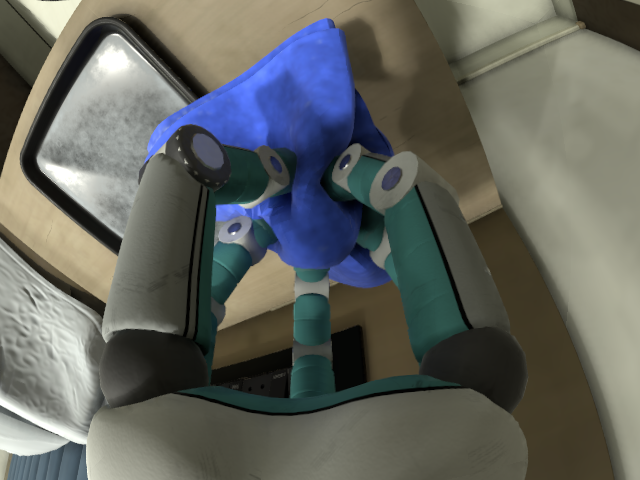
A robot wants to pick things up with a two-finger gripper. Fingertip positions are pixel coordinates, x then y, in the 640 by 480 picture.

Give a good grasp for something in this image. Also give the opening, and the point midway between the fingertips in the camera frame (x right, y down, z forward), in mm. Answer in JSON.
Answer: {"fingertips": [[41, 87], [65, 112]], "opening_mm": 35, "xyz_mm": [-227, -119, 187]}

